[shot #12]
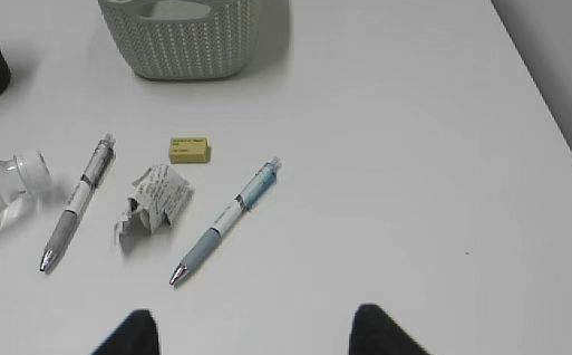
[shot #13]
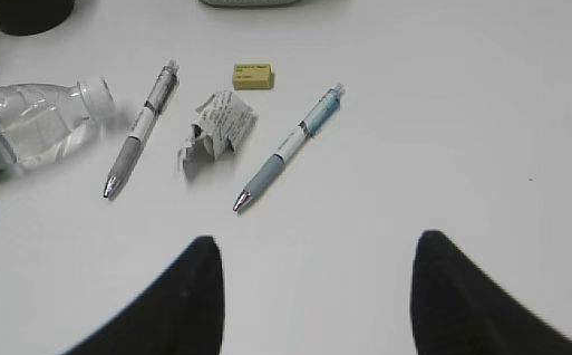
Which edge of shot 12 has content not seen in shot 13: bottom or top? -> Top
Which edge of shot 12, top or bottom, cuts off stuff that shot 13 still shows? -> Bottom
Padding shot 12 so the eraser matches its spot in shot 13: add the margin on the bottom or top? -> Bottom
